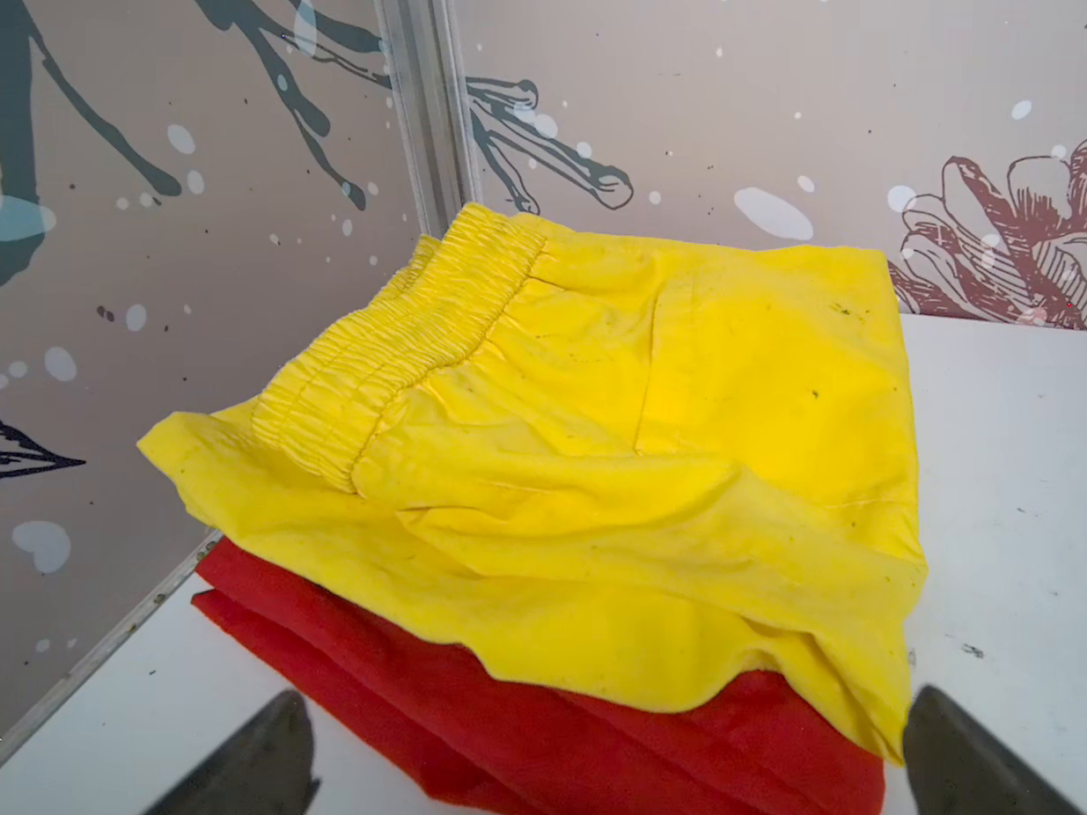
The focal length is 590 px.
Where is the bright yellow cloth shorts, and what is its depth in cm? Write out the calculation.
Location: (585, 458)
Endpoints: (271, 382), (916, 512)
Size in pixels = sqrt((916 - 271)^2 + (512 - 382)^2) = 658 px
Actual size ≈ 26.3 cm
Depth = focal length * actual size / size in pixels = 590 * 26.3 / 658 = 23.6 cm
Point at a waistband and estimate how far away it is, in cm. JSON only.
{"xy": [433, 312], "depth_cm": 29.7}
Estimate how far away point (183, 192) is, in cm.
31.1
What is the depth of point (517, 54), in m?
0.460
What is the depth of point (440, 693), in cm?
19.4
